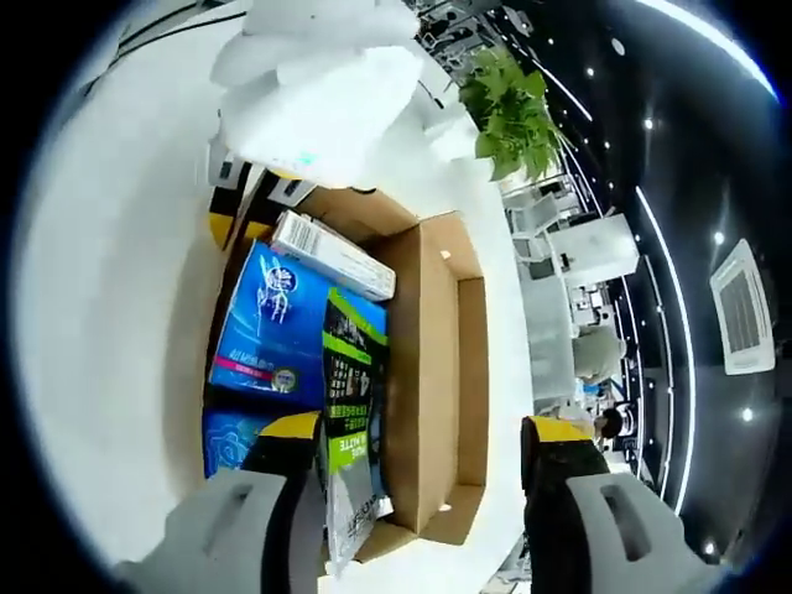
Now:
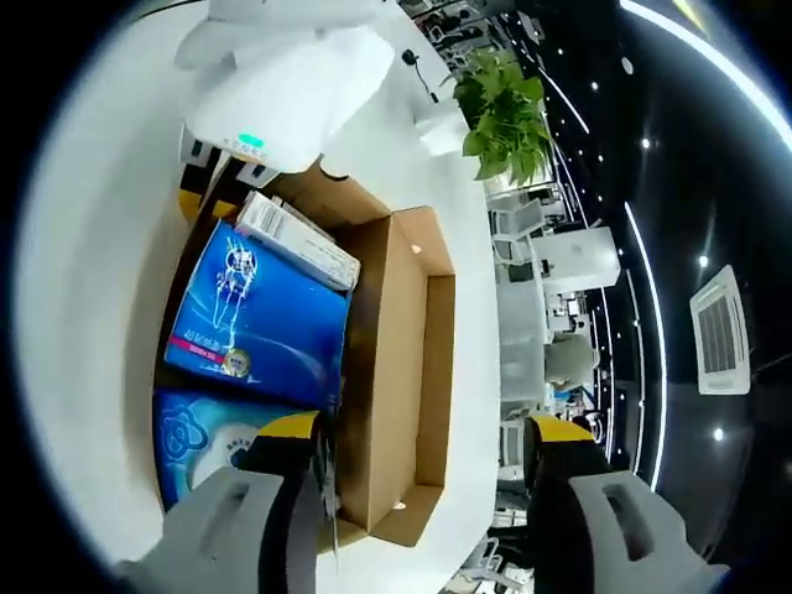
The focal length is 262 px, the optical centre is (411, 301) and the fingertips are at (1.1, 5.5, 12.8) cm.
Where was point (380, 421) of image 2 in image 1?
[425, 426]
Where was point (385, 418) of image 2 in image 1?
[429, 423]
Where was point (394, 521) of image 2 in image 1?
[440, 522]
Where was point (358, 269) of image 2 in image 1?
[393, 278]
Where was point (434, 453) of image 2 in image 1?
[475, 454]
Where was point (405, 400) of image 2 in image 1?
[446, 403]
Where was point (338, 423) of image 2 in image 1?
[387, 430]
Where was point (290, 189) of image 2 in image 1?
[319, 206]
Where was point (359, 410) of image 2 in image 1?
[402, 416]
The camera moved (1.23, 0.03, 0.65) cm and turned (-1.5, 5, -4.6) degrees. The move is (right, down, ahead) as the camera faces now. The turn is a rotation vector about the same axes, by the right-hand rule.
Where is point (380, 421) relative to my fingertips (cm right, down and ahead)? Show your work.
In image 1: (425, 426)
Lens distortion: too large to triangulate
Depth ~ 19.7 cm
Right of the camera ~ -2.6 cm
Down from the camera ~ 9.8 cm
Offset = (right, down, depth) - fingertips = (-2.6, 9.8, 19.7) - (1.1, 5.5, 12.8) = (-3.7, 4.3, 6.9) cm
Between the fingers? no
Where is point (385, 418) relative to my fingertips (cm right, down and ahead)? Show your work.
In image 1: (429, 423)
Lens distortion: too large to triangulate
Depth ~ 20.8 cm
Right of the camera ~ -2.3 cm
Down from the camera ~ 10.1 cm
Offset = (right, down, depth) - fingertips = (-2.3, 10.1, 20.8) - (1.1, 5.5, 12.8) = (-3.4, 4.6, 8.0) cm
Between the fingers? no
